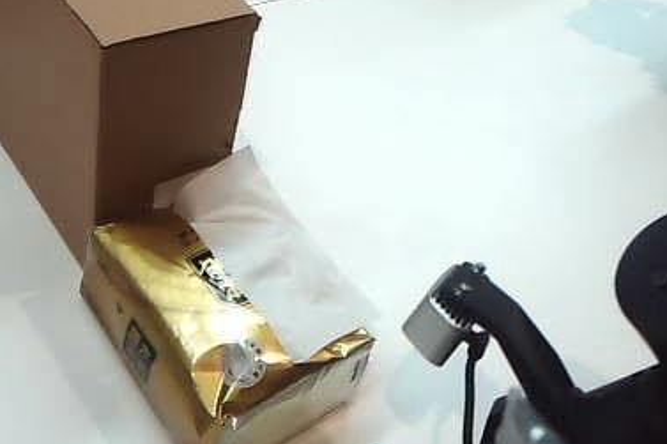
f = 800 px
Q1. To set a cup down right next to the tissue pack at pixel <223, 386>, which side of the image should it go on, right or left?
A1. Left.

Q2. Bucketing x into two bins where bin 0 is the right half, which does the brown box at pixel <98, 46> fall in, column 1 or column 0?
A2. Column 1.

